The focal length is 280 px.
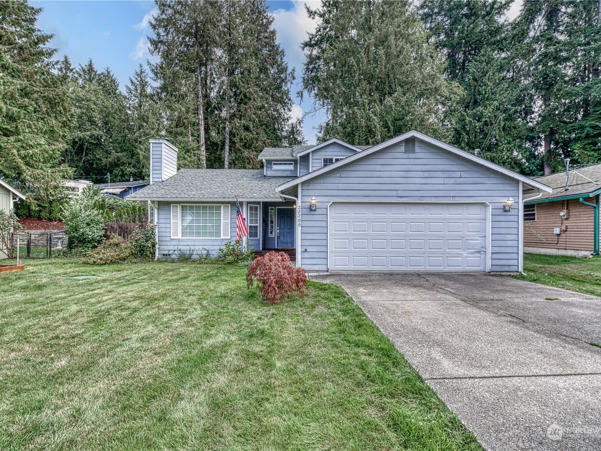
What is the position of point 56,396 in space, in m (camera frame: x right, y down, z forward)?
(-2.11, 1.47, 2.36)

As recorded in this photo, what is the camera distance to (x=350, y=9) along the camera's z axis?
1864cm

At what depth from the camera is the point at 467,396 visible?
2446 millimetres

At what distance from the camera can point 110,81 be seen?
30437 millimetres

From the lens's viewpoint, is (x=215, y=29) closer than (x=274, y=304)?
No

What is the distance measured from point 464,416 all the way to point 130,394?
270cm

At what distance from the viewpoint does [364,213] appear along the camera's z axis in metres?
8.35

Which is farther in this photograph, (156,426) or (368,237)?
(368,237)

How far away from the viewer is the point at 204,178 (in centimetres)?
1315

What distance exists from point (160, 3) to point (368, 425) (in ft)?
90.4

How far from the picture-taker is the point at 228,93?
21745 mm

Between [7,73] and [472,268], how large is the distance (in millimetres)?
23620

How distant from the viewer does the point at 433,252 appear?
838cm

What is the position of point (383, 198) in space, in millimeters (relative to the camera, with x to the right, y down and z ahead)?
(2368, -770, 8281)

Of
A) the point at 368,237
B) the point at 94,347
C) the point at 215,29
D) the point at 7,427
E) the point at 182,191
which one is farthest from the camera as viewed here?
the point at 215,29

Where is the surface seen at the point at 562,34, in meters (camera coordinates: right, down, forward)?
(18.50, -13.59, 21.12)

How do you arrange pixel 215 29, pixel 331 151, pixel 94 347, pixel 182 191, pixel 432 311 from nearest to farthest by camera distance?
pixel 94 347 < pixel 432 311 < pixel 182 191 < pixel 331 151 < pixel 215 29

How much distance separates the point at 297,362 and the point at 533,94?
91.6 feet

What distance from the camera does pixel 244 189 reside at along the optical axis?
39.0 ft

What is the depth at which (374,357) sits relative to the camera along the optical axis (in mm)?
3082

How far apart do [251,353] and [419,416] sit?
69.1 inches

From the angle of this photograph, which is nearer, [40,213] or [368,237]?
[368,237]

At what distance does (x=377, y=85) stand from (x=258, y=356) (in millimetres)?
18784
